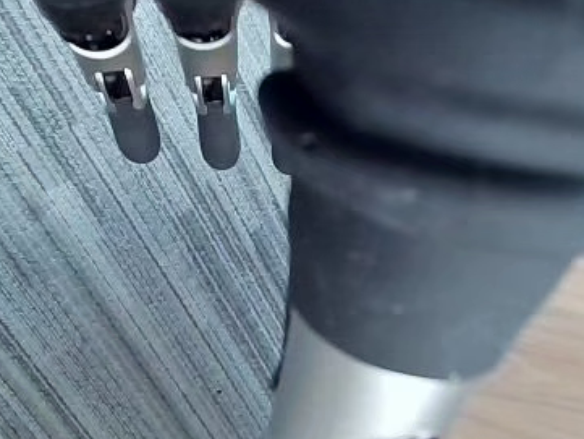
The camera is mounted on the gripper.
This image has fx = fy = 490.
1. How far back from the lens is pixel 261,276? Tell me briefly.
The depth of pixel 261,276 is 27 inches.
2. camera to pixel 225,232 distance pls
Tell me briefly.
Pixel 225,232 appears at a camera distance of 26 inches.
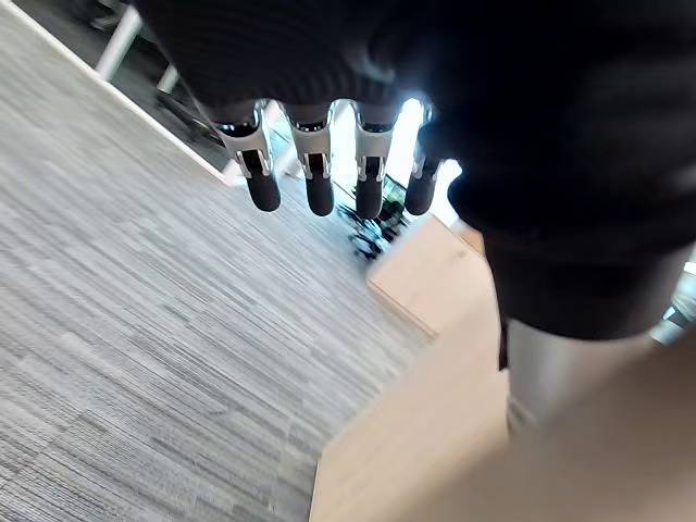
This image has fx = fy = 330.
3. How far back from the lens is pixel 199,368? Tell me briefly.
The depth of pixel 199,368 is 41 inches.
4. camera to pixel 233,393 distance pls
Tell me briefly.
Pixel 233,393 appears at a camera distance of 42 inches.
